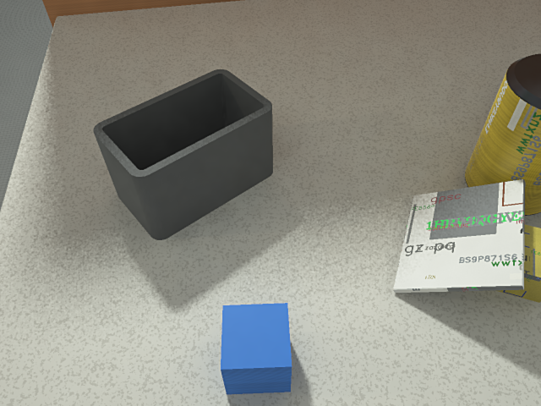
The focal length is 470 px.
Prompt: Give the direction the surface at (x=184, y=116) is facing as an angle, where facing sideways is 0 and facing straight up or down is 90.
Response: ~0°.

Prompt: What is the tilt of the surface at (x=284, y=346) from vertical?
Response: ~90°.

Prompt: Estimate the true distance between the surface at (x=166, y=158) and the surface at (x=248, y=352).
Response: ~5.8 inches.

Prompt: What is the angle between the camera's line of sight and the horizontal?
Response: ~49°.

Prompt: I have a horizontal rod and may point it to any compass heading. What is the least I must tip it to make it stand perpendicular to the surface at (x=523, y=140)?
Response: ~0°.

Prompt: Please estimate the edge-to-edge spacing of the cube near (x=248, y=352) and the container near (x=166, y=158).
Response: ~3.9 inches.

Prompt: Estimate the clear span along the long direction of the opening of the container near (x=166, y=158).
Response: ~4.4 inches.

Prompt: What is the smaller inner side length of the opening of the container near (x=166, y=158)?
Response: ~2.4 inches.

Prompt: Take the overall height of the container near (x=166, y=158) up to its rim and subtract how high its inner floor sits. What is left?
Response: ~2.6 inches.

